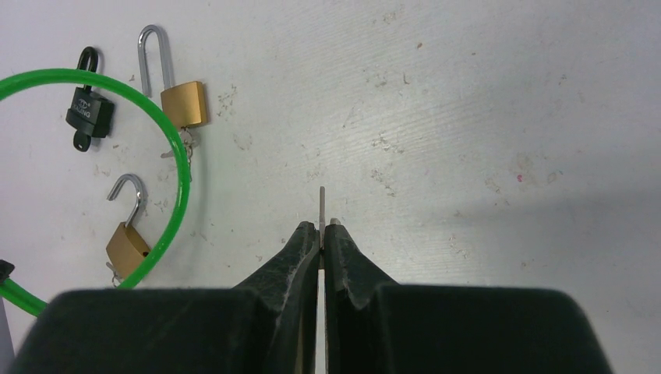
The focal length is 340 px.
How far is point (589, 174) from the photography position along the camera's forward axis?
0.23 m

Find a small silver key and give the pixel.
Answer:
[322, 204]

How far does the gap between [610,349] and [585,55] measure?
0.21 metres

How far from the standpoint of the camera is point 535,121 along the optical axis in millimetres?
246

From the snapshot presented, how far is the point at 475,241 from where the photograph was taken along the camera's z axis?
10.63 inches

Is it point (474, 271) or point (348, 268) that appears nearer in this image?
point (348, 268)

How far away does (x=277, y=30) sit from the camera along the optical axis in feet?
1.07

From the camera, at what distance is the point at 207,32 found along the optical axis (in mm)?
361

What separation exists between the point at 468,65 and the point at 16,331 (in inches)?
32.71

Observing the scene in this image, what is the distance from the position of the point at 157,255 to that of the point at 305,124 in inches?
8.96

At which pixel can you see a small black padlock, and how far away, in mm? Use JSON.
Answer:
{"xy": [88, 112], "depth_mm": 419}

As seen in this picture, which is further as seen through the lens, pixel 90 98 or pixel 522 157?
pixel 90 98

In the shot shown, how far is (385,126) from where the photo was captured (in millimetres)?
292

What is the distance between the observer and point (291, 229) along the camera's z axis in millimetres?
341

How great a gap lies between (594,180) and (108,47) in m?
0.54

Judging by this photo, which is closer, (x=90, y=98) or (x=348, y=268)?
(x=348, y=268)

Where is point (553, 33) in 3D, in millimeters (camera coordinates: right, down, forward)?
(159, -108, 236)

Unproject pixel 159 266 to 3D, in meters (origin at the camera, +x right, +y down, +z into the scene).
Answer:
(-0.214, 0.102, 0.428)

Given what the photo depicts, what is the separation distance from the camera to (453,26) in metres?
0.26
